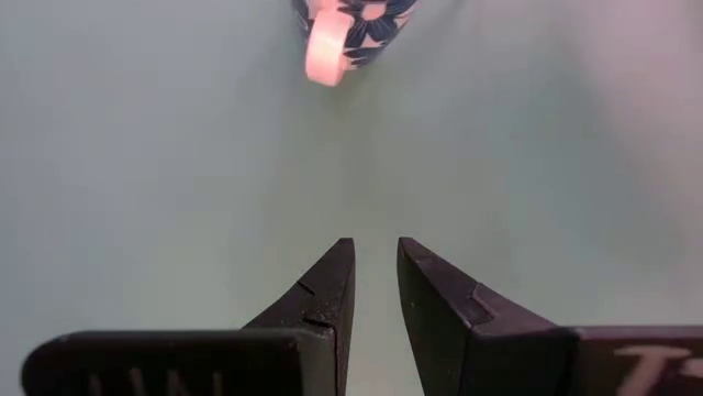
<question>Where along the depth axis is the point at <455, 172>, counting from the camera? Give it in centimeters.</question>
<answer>It's 28.8 cm away.</answer>
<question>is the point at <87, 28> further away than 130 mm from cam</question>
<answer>Yep.</answer>
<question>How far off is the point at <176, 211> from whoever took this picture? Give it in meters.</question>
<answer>It's roughly 0.257 m from the lens.</answer>
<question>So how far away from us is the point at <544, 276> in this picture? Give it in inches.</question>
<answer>11.5 in.</answer>
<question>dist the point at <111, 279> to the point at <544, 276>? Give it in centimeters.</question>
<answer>I get 33.2 cm.</answer>
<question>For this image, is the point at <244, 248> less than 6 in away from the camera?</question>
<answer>Nope.</answer>
